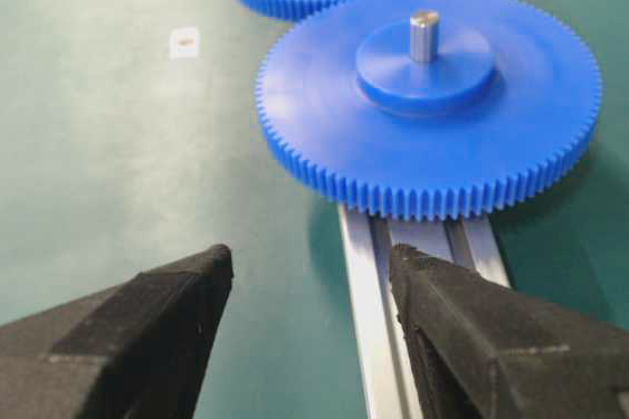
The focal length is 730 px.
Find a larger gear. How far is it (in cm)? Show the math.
Pixel: (466, 133)
Opposite edges: (257, 103), (600, 103)
Apparent size = 600 - 257 = 343 px
True size ≈ 14.6 cm
Depth = focal length * true size / apparent size = 730 * 14.6 / 343 = 31.1 cm
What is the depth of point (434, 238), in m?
0.316
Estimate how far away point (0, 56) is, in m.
0.470
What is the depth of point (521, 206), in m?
0.340
